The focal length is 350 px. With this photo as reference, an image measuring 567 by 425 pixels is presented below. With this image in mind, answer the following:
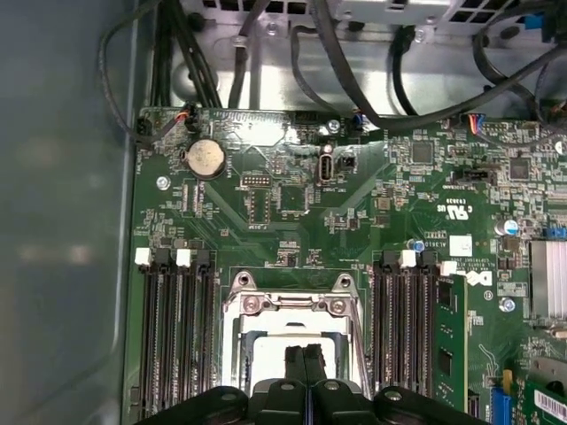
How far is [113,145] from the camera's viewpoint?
178mm

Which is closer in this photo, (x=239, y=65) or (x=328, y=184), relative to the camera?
(x=328, y=184)

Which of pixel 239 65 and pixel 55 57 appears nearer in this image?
pixel 55 57

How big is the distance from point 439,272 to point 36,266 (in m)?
0.183

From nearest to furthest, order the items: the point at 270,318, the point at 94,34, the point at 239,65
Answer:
the point at 94,34 → the point at 270,318 → the point at 239,65

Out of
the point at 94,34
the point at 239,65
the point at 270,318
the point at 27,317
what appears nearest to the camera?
the point at 27,317

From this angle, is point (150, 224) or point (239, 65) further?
point (239, 65)

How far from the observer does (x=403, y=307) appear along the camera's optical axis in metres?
0.193

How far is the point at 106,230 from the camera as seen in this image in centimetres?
17.3

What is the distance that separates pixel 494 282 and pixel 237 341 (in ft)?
0.491

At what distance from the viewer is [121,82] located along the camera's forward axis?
183 mm

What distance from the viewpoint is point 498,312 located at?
19.9 centimetres

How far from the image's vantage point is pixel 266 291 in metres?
0.191

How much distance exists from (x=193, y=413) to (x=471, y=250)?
17.4 cm

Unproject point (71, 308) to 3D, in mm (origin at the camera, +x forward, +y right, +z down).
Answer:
(142, -86, 37)

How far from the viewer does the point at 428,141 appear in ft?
0.671

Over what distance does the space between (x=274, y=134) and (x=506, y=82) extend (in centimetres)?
13.0

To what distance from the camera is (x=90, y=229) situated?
0.157 meters

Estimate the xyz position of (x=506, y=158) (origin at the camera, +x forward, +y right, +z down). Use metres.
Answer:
(0.205, 0.132, -0.035)

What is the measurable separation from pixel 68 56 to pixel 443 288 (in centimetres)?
20.1

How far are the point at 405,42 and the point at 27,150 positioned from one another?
20.5 cm

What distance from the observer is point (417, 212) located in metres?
0.201

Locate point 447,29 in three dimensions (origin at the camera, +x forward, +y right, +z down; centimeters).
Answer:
(22.2, 10.6, -12.0)
